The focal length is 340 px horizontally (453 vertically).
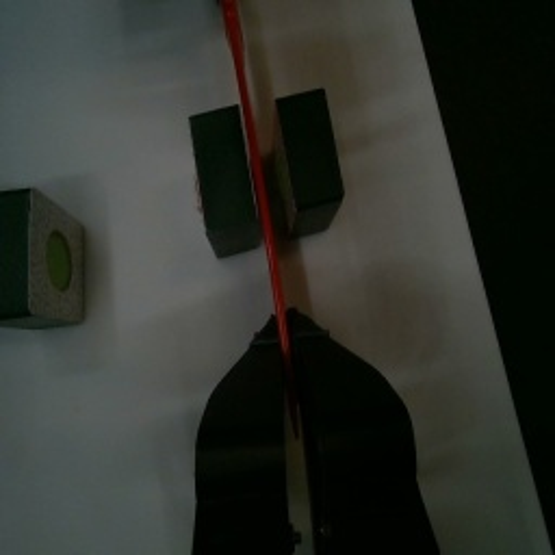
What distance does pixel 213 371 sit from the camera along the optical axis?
0.425 feet

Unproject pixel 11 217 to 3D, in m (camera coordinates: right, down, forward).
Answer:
(-0.081, -0.014, 0.100)

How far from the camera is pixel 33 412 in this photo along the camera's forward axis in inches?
4.93

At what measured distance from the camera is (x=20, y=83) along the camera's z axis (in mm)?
137

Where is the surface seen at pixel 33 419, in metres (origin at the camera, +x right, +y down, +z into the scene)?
(-0.093, 0.040, 0.125)

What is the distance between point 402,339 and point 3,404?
154mm

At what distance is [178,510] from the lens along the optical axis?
124mm

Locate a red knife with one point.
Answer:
(263, 207)

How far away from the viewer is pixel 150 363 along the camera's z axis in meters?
0.128

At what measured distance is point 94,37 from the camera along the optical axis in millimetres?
140

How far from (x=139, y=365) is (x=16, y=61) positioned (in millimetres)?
109

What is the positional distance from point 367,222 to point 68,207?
0.121 metres

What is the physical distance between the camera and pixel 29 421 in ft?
0.410

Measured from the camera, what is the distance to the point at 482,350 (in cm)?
13.0
